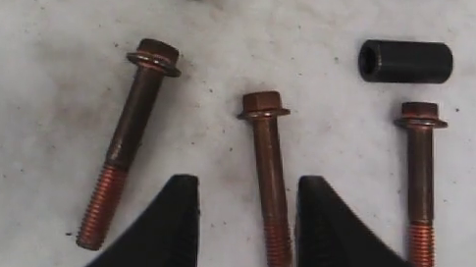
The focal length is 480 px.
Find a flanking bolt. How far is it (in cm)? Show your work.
Position in the image: (128, 143)
Edges: (105, 237), (160, 41)
Size in pixels = sqrt((160 - 105)^2 + (237 - 41)^2) = 204 px
Actual size ≈ 6.9 cm
Depth = focal length * actual size / size in pixels = 480 * 6.9 / 204 = 16.2 cm
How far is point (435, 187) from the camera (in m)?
0.199
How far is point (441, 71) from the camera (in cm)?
19.6
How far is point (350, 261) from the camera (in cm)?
7.9
